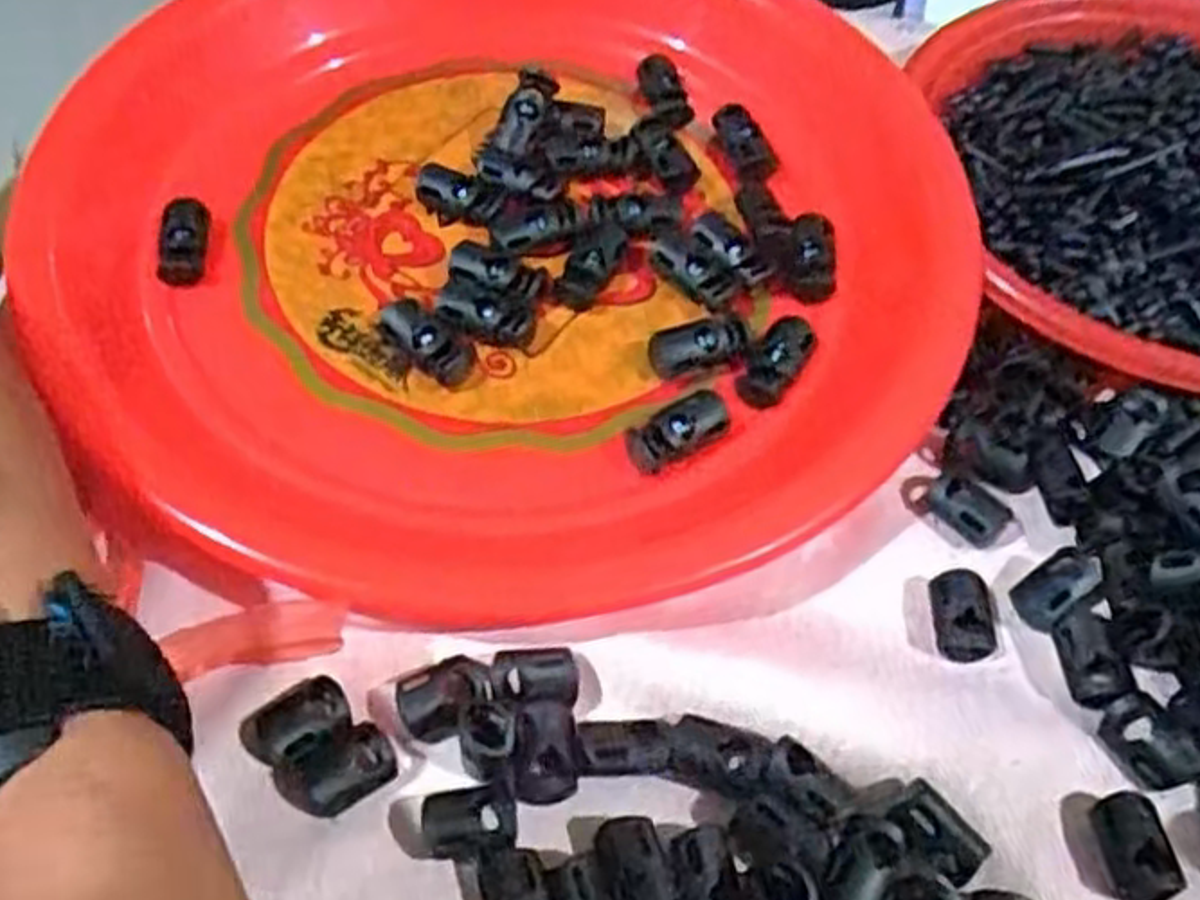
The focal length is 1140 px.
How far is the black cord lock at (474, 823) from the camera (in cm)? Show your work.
Endpoints: (418, 823), (518, 823)
Physical size: about 2.1 cm
Size in pixels = 518 - 418 = 100 px
Depth = focal length * physical size / size in pixels = 1140 * 2.1 / 100 = 23.9 cm
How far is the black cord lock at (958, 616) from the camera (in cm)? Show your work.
Endpoints: (962, 568), (962, 664)
Physical size: about 2.3 cm
Size in pixels = 664 - 568 = 96 px
Depth = focal length * physical size / size in pixels = 1140 * 2.3 / 96 = 27.3 cm
